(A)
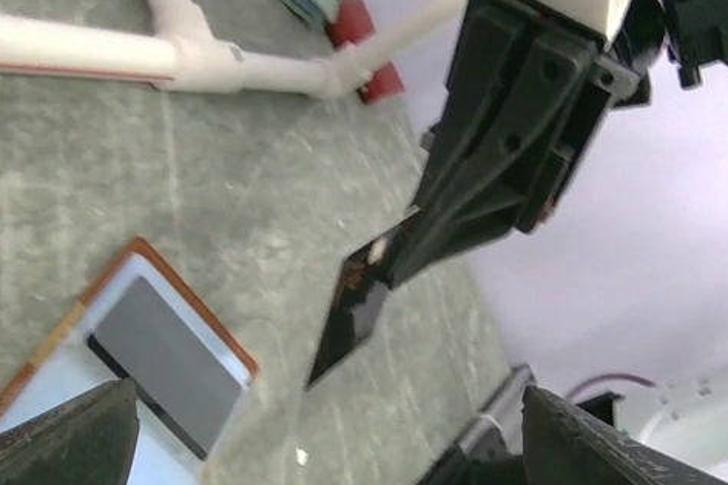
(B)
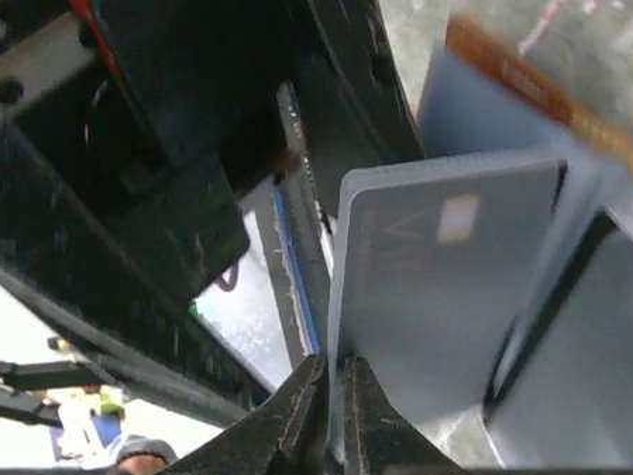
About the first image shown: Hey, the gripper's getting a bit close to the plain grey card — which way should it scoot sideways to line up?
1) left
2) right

1) left

